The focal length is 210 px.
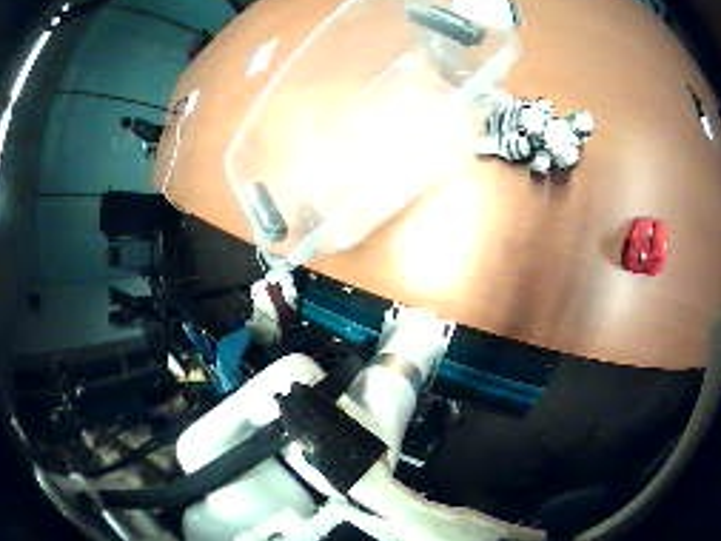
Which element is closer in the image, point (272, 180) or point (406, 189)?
point (406, 189)

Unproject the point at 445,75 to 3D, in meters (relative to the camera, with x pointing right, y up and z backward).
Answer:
(0.168, 0.366, -0.288)

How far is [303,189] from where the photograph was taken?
0.492m

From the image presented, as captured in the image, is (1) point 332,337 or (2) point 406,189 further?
(1) point 332,337

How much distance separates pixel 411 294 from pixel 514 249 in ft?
0.656

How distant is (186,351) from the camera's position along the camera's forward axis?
31.39 inches

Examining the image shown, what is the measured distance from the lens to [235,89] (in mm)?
628

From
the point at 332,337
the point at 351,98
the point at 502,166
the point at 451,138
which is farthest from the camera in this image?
the point at 332,337

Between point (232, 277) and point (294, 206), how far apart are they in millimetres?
2077

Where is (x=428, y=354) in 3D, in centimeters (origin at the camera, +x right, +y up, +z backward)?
(12.1, -15.1, -36.3)

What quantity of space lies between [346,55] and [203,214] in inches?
33.61

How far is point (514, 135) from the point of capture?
0.746 feet

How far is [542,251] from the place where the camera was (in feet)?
0.930

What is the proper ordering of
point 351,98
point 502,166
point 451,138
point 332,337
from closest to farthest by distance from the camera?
point 451,138 → point 502,166 → point 351,98 → point 332,337

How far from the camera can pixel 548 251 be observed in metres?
0.278

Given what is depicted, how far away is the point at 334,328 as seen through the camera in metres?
0.554

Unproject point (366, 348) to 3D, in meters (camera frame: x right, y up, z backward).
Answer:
(0.014, -0.188, -0.500)

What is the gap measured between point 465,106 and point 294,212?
1.179 ft

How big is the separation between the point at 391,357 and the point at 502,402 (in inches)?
11.73

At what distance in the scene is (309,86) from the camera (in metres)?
0.316

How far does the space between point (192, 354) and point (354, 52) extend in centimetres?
123.3

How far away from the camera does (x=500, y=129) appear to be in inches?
10.33

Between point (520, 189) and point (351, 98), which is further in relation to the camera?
point (351, 98)
